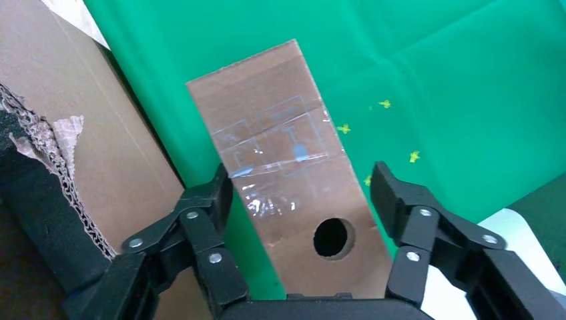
Pixel column 524, row 51 is how far from the camera? Report lengths in centimetres. -> I'd estimate 38.6 cm.
Please report the distance between the lens and the box at column 294, row 180. Report lengths in centimetres. -> I'd estimate 14.3 cm.
Please determine how far apart the box at column 294, row 180 and pixel column 105, row 84 are. Report lengths in centimetres. -> Around 23.8 cm, point to point.
In this picture, how far from the camera is pixel column 378, row 76? Report lengths in centimetres. -> 36.3 cm, roughly.
Roughly how far is pixel column 344, row 103 from pixel column 280, row 95 in the actual scene? Report lengths in centimetres. -> Just about 23.6 cm.
What's the z-distance of pixel column 344, row 103 from the camera? Report lengths in centimetres. -> Estimated at 36.1 cm.
How far would I have to move to get from pixel column 524, row 51 to pixel column 378, row 76 in a straight line? Report lengths in centimetres. -> The distance is about 21.0 cm.
